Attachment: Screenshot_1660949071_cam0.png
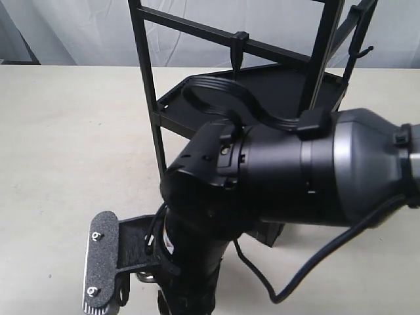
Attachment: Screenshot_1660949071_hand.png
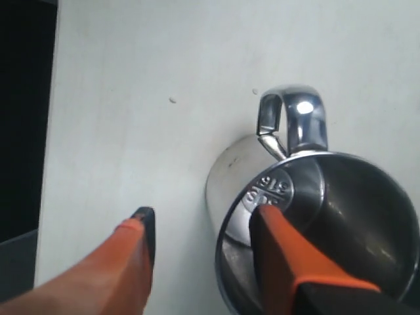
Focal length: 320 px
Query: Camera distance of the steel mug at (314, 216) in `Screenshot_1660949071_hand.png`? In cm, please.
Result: Relative to the camera, the steel mug at (314, 216) in `Screenshot_1660949071_hand.png` sits at a depth of 18 centimetres.
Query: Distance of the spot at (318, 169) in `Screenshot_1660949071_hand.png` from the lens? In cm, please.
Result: Looking through the camera, the spot at (318, 169) in `Screenshot_1660949071_hand.png` is about 18 centimetres away.
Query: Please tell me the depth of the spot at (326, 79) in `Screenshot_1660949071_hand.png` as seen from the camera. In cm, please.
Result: The distance between the camera and the spot at (326, 79) in `Screenshot_1660949071_hand.png` comes out to 21 centimetres.
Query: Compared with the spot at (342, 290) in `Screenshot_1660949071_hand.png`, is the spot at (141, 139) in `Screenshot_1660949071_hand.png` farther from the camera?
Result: Yes
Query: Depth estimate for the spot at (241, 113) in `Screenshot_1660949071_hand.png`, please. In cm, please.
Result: Along the camera's viewing axis, the spot at (241, 113) in `Screenshot_1660949071_hand.png` is 20 centimetres out.
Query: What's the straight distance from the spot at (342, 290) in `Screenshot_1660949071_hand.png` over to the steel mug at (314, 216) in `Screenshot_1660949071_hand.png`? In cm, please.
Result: Measured point to point, the spot at (342, 290) in `Screenshot_1660949071_hand.png` and the steel mug at (314, 216) in `Screenshot_1660949071_hand.png` are 12 centimetres apart.
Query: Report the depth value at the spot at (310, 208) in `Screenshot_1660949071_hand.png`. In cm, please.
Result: The depth of the spot at (310, 208) in `Screenshot_1660949071_hand.png` is 19 centimetres.
